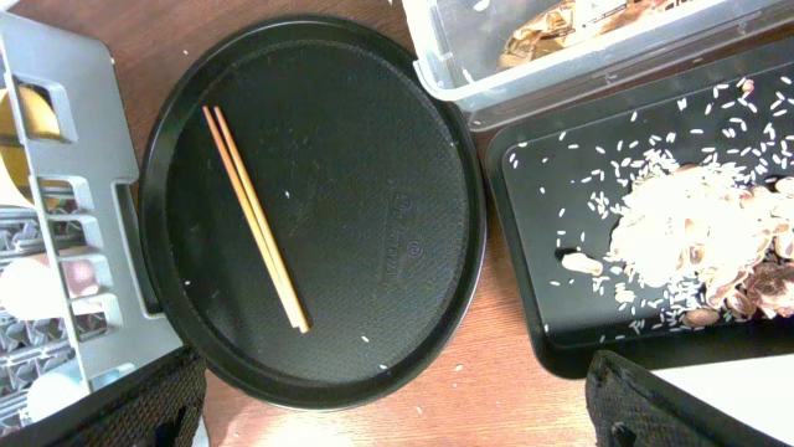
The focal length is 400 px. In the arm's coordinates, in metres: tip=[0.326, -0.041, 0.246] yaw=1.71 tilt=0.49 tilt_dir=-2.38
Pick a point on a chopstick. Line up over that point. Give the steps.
Chopstick: at (227, 148)
Spot straight below the gripper: (483, 257)
Gap right in the picture ≈ -0.256 m
Gap up in the picture ≈ 0.097 m
Picture right, in the arm's axes = (cos(yaw), sin(yaw)) = (cos(1.71), sin(1.71)) = (-0.139, 0.990)
Picture up, in the arm's axes = (-sin(yaw), cos(yaw)) = (-0.990, -0.139)
Move = gap right × picture right + gap up × picture up = -0.256 × (-0.139, 0.990) + 0.097 × (-0.990, -0.139) = (-0.060, -0.267) m
New position = tip + move = (0.326, -0.041) + (-0.060, -0.267) = (0.266, -0.308) m
Length of the move = √((-0.060)² + (-0.267)²) = 0.274 m
Lined up before moving (within 0.02 m)? 0.274 ≥ 0.02, so no
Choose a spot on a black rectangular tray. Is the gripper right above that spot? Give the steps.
Black rectangular tray: at (575, 318)
Spot straight below the gripper: (483, 257)
Gap right in the picture ≈ 0.070 m
Gap up in the picture ≈ -0.048 m
Picture right, in the arm's axes = (cos(yaw), sin(yaw)) = (cos(1.71), sin(1.71)) = (-0.139, 0.990)
Picture up, in the arm's axes = (-sin(yaw), cos(yaw)) = (-0.990, -0.139)
Move = gap right × picture right + gap up × picture up = 0.070 × (-0.139, 0.990) + (-0.048) × (-0.990, -0.139) = (0.038, 0.076) m
New position = tip + move = (0.326, -0.041) + (0.038, 0.076) = (0.364, 0.035) m
Length of the move = √(0.038² + 0.076²) = 0.085 m
Lined up (within 0.02 m)? 0.085 ≥ 0.02, so no
